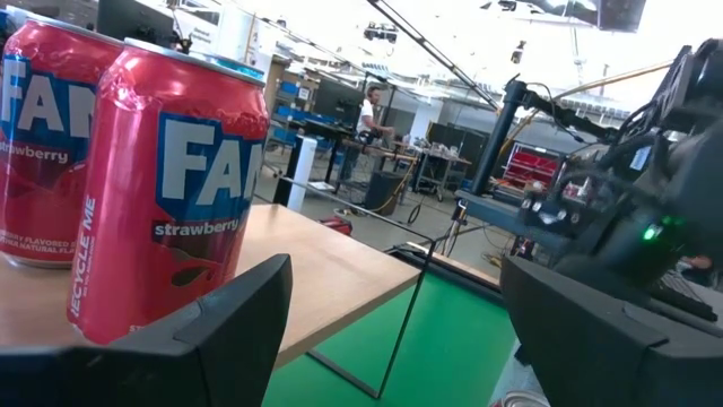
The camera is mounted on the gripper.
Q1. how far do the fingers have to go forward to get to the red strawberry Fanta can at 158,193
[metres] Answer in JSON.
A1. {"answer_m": 0.028}

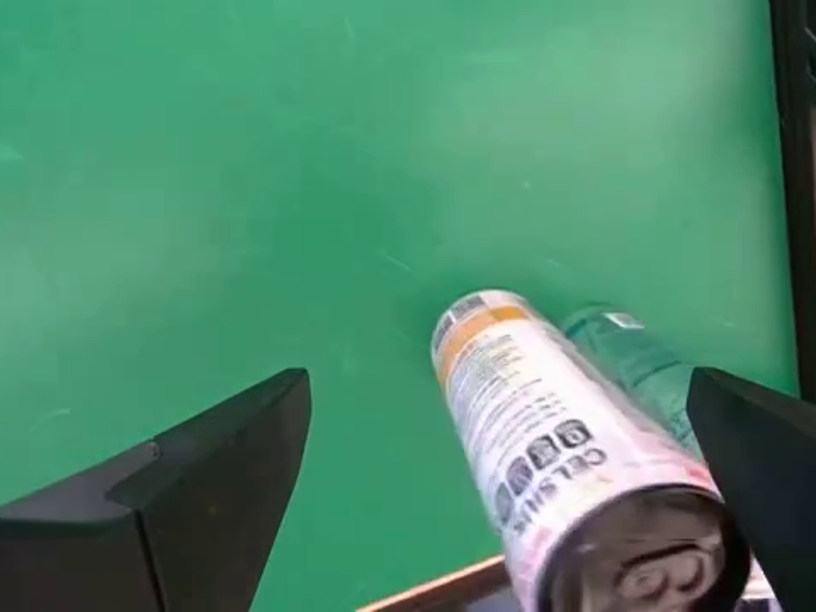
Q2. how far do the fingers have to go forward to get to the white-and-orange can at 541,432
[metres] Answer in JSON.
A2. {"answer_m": 0.046}

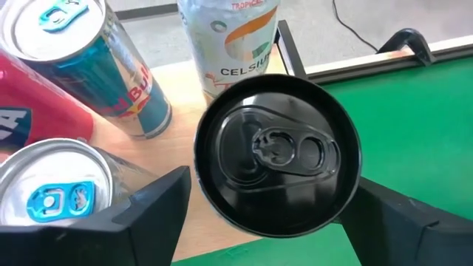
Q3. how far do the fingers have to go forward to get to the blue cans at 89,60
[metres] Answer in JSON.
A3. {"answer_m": 0.030}

